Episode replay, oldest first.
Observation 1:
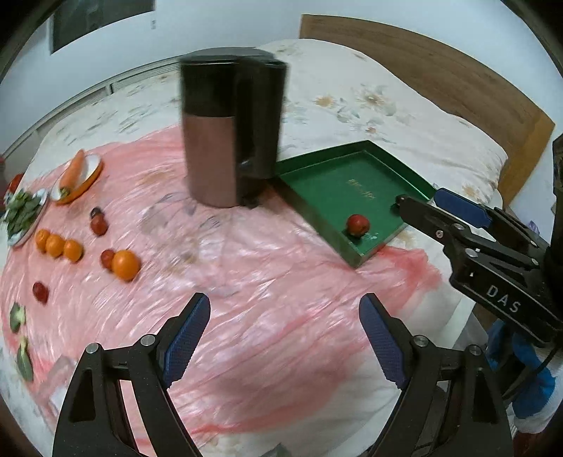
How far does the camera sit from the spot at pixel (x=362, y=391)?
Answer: 17.6 cm from the camera.
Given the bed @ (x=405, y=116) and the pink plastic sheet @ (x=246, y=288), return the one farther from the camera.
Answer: The more distant is the bed.
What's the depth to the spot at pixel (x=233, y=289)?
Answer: It's 23.8 cm away.
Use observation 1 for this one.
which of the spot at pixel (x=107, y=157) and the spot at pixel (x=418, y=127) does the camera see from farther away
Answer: Farther: the spot at pixel (x=418, y=127)
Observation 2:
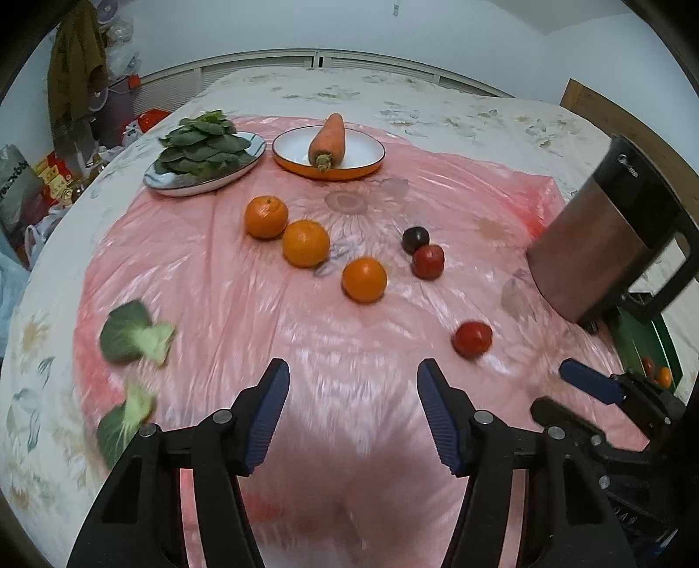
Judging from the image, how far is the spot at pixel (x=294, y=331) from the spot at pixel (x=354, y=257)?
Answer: It comes to 9.6 cm.
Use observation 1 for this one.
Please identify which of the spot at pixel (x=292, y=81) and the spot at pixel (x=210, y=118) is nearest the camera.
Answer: Closer: the spot at pixel (x=210, y=118)
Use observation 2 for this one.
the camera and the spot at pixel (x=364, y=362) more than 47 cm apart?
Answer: no
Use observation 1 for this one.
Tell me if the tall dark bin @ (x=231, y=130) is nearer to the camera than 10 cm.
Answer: no
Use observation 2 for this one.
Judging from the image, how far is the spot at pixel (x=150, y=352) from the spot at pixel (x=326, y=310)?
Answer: Close to 14.9 cm.
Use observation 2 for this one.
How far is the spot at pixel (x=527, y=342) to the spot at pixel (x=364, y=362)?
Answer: It's about 16.6 cm.
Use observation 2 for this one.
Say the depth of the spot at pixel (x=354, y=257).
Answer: 25.5 cm, roughly.
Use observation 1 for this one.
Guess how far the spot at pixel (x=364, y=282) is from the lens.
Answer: Estimated at 25.2 cm.
